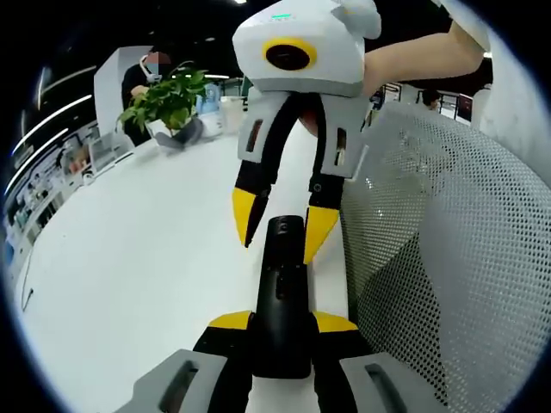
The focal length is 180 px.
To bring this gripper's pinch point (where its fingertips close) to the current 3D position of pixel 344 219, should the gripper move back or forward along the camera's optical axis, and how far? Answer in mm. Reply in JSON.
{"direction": "forward", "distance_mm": 96}

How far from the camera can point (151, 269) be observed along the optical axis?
0.494 feet

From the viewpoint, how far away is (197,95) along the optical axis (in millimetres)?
445

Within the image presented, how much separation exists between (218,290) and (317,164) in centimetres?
12.6

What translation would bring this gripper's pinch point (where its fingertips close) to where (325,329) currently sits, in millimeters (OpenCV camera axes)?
(22, 1, -50)

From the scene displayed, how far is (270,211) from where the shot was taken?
8.74 inches

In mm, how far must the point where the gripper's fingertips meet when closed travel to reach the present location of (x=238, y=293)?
39

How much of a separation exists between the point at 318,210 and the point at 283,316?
0.071 m

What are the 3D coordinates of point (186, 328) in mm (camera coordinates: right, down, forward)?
(-78, 84, 110)

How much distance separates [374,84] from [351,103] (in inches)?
1.15

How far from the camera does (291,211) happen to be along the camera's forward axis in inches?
8.71

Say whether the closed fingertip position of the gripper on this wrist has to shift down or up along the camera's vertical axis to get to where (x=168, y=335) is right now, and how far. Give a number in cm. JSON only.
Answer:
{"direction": "down", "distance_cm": 4.0}

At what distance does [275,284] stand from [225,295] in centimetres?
4.7

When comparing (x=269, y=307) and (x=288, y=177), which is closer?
(x=269, y=307)

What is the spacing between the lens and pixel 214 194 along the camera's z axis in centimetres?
25.6

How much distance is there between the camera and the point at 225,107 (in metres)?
0.476

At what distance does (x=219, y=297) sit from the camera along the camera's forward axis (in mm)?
135

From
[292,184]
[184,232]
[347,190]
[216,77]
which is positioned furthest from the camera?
[216,77]

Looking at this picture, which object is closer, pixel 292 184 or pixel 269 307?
pixel 269 307

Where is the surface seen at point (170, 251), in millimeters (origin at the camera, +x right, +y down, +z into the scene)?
(-127, 33, 171)

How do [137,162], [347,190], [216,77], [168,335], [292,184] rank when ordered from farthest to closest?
[216,77] > [137,162] > [292,184] > [347,190] > [168,335]

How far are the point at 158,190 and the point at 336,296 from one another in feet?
1.109

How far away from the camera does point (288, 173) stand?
304 millimetres

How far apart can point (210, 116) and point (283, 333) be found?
0.647 meters

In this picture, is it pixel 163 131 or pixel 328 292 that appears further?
pixel 163 131

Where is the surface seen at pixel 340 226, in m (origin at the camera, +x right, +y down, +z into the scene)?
(0.062, 0.005, 0.199)

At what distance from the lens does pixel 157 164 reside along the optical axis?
0.404 metres
